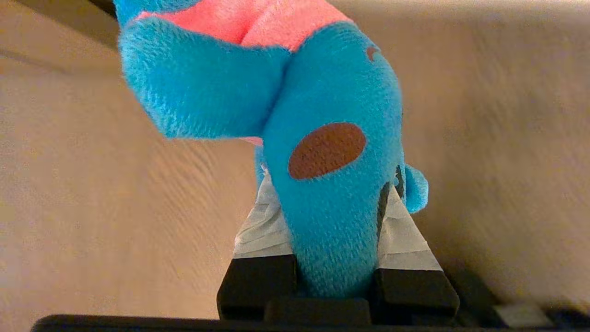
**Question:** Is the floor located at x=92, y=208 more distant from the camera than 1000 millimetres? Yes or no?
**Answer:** No.

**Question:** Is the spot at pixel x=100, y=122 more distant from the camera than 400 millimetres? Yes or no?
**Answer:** Yes.

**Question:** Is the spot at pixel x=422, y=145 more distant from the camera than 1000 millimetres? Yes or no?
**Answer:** No.

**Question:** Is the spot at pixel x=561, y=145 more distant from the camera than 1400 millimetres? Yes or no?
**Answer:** No.

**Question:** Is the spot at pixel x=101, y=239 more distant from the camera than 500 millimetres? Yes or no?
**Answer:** Yes.

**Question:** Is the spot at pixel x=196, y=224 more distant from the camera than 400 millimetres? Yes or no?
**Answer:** Yes.

